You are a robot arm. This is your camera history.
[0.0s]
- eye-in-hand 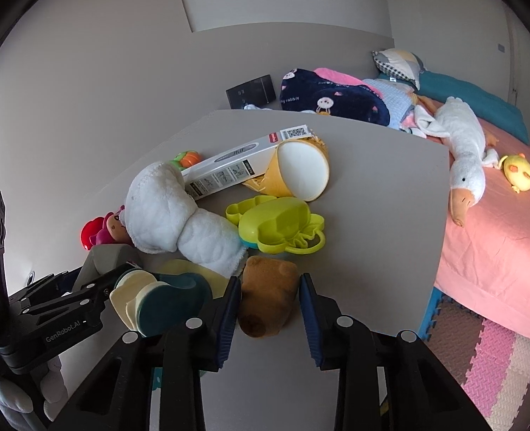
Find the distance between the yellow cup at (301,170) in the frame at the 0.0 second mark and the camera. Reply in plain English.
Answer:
I'd say 175 mm.
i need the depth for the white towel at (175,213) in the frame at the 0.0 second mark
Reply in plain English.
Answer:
The camera is 134 mm from the white towel at (175,213) in the frame at the 0.0 second mark.
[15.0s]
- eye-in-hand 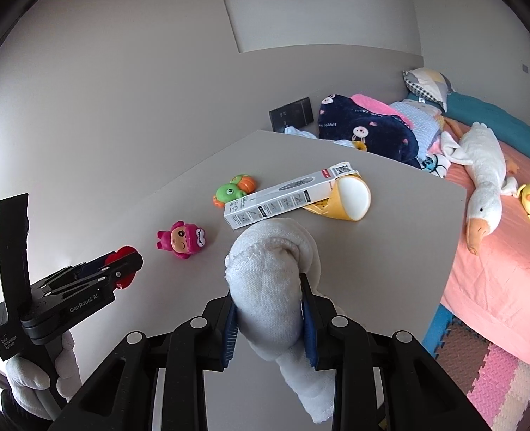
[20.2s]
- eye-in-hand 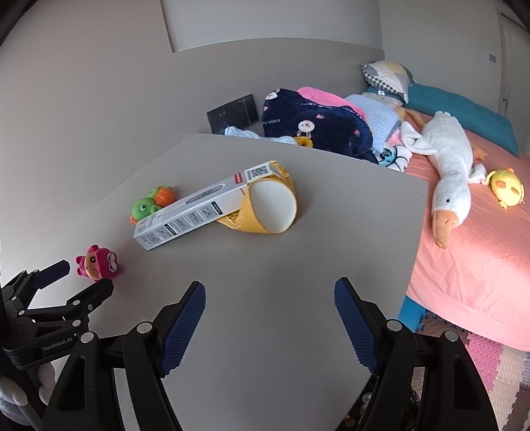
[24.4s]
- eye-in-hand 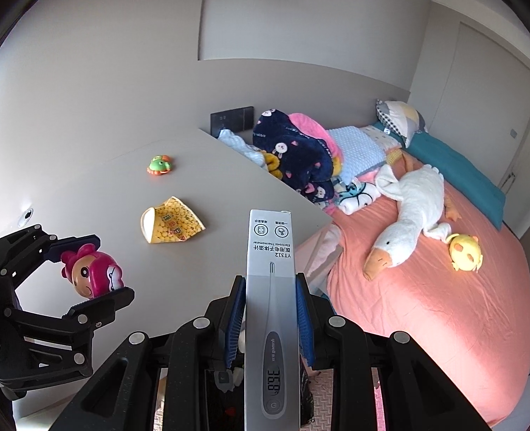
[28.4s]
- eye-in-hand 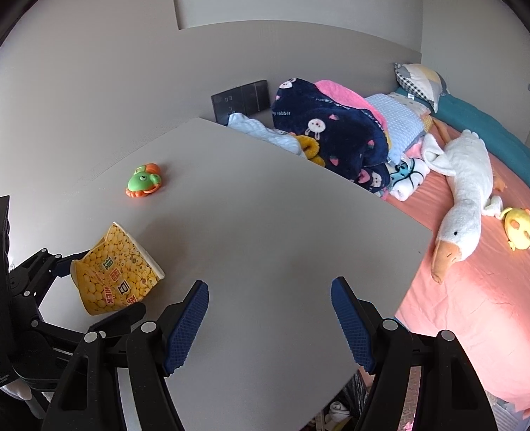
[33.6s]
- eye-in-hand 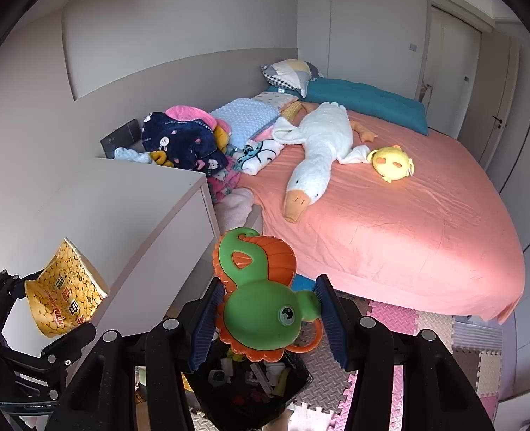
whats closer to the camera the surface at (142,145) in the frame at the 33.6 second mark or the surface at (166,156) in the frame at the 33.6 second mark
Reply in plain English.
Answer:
That's the surface at (166,156) in the frame at the 33.6 second mark.
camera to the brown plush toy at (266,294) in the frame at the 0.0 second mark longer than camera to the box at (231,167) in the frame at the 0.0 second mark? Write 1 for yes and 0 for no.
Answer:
0
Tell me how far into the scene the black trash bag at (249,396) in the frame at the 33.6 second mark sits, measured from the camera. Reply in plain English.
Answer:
Roughly 623 mm.
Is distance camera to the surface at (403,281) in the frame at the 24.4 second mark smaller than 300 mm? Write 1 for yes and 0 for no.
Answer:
0
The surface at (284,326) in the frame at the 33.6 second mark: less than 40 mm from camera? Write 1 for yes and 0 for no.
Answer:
0
